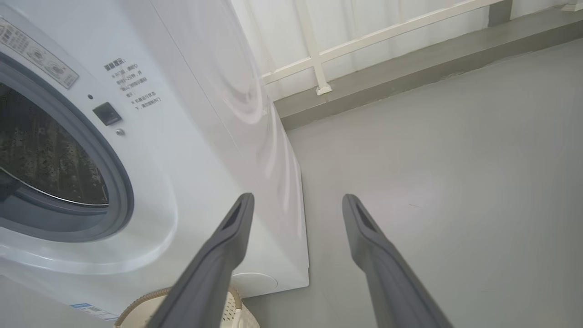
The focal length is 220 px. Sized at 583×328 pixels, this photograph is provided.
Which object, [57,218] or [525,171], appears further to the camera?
[525,171]

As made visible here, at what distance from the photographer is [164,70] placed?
20.3cm

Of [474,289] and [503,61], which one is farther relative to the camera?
[503,61]

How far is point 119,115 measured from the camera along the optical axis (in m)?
0.24

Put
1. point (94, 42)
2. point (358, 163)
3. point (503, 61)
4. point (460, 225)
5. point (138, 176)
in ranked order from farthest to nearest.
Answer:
point (503, 61), point (358, 163), point (460, 225), point (138, 176), point (94, 42)

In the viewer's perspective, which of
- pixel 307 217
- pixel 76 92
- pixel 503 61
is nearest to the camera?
pixel 76 92

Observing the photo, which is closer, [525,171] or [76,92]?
[76,92]

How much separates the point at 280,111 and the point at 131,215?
912mm

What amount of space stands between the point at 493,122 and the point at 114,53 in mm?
911

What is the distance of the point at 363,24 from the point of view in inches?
38.83

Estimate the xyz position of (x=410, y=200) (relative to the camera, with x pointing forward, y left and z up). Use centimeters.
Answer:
(57.6, -31.0, -4.4)

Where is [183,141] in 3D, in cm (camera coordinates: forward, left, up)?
(24.5, 11.7, 4.5)

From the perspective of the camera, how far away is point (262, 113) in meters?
0.50

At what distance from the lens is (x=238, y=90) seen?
384 mm

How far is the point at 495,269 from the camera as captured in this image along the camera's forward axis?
404 millimetres

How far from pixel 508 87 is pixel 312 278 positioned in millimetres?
941

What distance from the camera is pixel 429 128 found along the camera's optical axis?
0.75 meters

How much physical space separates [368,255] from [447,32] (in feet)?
4.64

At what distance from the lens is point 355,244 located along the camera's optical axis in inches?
3.36

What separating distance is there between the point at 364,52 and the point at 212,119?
113.4 cm

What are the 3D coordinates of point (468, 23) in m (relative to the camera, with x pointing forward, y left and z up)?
(0.998, -0.840, 0.754)

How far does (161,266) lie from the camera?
40.9cm

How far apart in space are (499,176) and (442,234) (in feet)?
0.73
